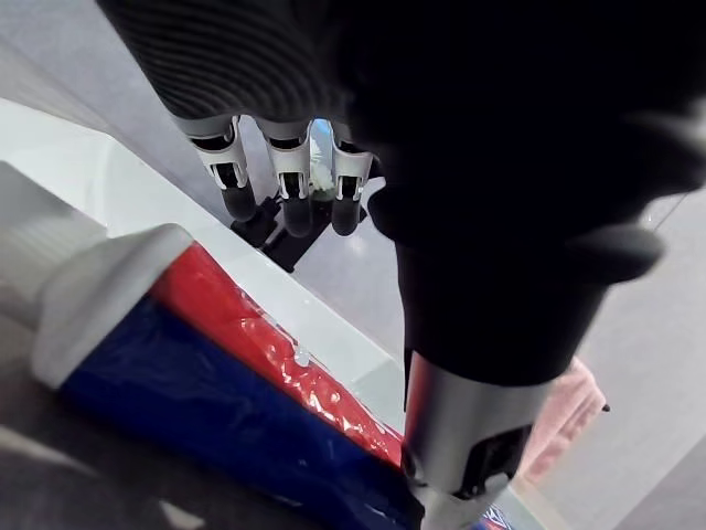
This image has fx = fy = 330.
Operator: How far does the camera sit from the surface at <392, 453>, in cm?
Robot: Looks like 11.0 cm.
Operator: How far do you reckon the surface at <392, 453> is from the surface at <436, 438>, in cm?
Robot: Best guess: 3.4 cm.
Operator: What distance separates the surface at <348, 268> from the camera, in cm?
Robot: That's 53.9 cm.
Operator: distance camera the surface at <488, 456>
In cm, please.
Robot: Its depth is about 8.1 cm.
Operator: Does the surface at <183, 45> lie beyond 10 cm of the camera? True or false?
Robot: false
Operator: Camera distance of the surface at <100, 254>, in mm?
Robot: The surface at <100, 254> sits about 87 mm away.
